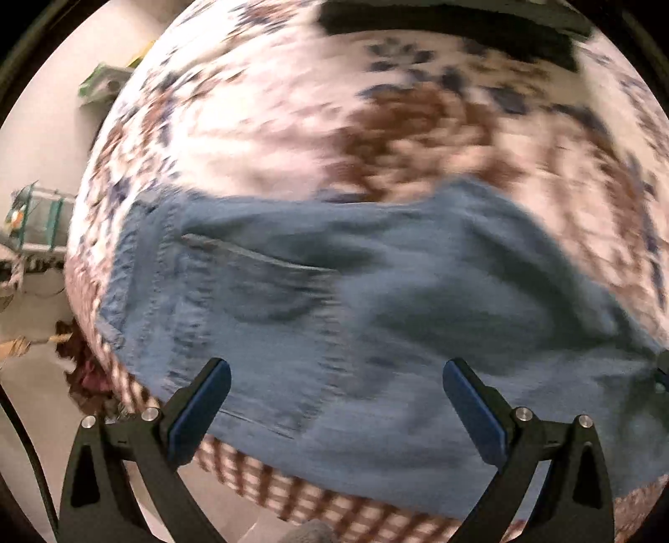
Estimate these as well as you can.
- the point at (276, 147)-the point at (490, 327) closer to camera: point at (490, 327)
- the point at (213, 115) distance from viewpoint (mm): 195
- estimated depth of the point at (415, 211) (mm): 132
